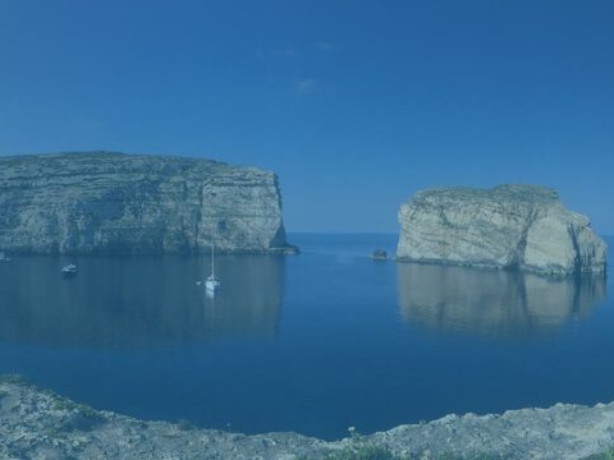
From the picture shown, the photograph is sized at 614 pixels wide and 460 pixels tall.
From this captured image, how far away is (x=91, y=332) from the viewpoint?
58.5 m

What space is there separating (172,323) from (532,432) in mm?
43802

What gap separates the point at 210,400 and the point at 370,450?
16618 mm

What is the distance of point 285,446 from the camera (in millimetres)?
29633

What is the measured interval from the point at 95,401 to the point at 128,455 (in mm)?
12799

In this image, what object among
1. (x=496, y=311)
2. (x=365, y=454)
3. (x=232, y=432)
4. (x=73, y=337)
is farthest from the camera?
(x=496, y=311)

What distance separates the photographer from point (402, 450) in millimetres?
27686

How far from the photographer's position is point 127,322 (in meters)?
64.1

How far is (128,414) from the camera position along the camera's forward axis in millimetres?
36281

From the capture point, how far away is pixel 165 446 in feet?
93.9

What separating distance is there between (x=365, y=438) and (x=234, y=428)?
928 cm

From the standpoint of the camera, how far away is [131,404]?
38.0 m

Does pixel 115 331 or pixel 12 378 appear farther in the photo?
pixel 115 331

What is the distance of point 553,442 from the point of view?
96.2ft

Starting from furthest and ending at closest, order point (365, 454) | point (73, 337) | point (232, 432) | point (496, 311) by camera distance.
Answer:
point (496, 311)
point (73, 337)
point (232, 432)
point (365, 454)

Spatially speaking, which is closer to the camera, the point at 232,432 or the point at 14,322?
the point at 232,432

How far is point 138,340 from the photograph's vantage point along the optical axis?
183ft

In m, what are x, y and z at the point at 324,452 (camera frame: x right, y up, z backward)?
(0.86, -11.26, -27.79)

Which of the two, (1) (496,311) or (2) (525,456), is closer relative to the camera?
(2) (525,456)

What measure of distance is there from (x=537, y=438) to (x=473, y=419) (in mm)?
4139

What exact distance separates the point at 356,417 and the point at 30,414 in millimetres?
20291

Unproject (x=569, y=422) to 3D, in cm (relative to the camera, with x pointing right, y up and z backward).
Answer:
(1514, -1111, -3227)

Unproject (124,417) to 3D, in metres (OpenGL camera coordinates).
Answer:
(-11.03, -11.33, -32.93)
